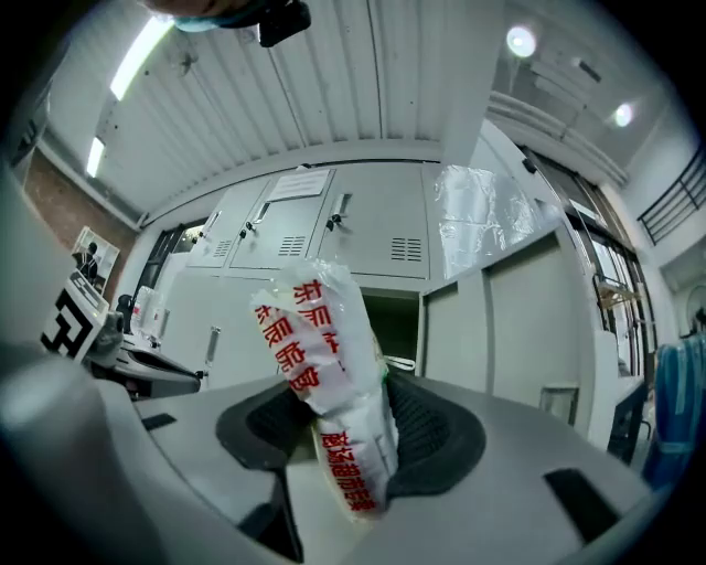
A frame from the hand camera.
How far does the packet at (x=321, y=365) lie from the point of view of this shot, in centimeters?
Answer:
7.4cm.
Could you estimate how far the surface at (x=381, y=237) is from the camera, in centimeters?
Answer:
38.2cm.
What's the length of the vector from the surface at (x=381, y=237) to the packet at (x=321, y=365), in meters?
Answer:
0.352m.
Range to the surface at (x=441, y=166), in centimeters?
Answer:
53.2cm.
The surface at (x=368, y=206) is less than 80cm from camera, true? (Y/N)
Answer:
Y.
